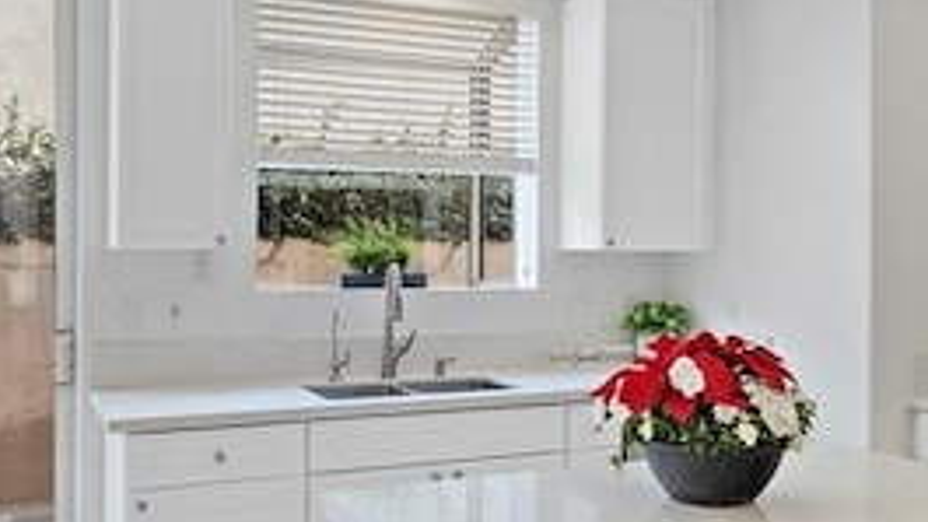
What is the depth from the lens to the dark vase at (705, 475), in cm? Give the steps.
Edges: (642, 451), (785, 452)
Actual span parallel to the image plane ~ 25.8 cm
Span in the image = sqrt((785 - 642)**2 + (452 - 451)**2) = 143 px
Focal length ~ 1030 px
Depth = focal length * actual span / span in the image = 1030 * 25.8 / 143 = 185.8 cm
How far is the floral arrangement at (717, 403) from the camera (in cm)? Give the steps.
Edges: (596, 414), (810, 398)
Actual span parallel to the image plane ~ 38.3 cm
Span in the image = sqrt((810 - 596)**2 + (414 - 398)**2) = 215 px
Depth = focal length * actual span / span in the image = 1030 * 38.3 / 215 = 183.5 cm
